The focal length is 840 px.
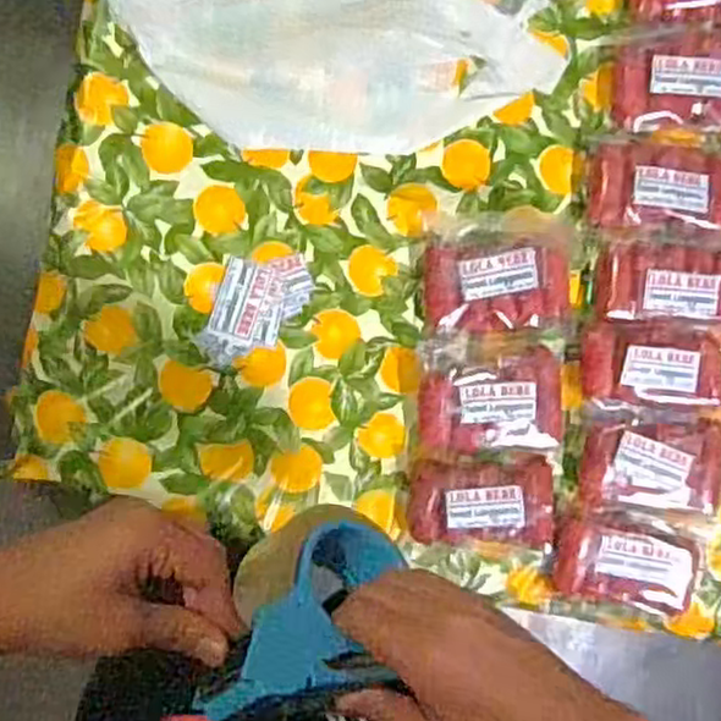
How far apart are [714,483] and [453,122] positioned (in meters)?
0.41

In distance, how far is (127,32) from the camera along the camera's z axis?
2.292 ft

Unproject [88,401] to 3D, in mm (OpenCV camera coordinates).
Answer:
(-238, 36, 724)

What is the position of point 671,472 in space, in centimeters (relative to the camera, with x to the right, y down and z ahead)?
(27.9, 10.0, 79.9)

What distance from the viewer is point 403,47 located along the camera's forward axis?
756 millimetres

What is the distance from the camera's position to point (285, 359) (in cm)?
76.1

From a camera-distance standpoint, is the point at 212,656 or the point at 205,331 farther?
the point at 205,331

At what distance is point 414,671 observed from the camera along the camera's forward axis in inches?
17.27

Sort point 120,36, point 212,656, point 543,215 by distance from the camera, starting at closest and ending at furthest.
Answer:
point 212,656
point 120,36
point 543,215

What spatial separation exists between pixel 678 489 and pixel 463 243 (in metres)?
0.30

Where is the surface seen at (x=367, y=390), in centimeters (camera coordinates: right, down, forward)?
(0.5, 2.7, 77.8)

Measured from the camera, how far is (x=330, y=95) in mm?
752

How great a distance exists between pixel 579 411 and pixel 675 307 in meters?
0.13

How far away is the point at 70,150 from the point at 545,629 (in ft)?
3.71

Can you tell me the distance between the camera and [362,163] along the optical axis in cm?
76.5

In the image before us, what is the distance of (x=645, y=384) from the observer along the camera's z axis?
786 millimetres

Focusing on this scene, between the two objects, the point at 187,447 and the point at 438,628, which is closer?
the point at 438,628

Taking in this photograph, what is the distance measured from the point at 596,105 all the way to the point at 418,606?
54.1 cm

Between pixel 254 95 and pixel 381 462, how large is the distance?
1.145 feet

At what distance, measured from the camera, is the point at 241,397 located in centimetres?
75.5

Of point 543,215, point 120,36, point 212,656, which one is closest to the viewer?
point 212,656

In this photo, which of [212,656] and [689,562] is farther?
[689,562]

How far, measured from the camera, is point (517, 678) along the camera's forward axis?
0.44m
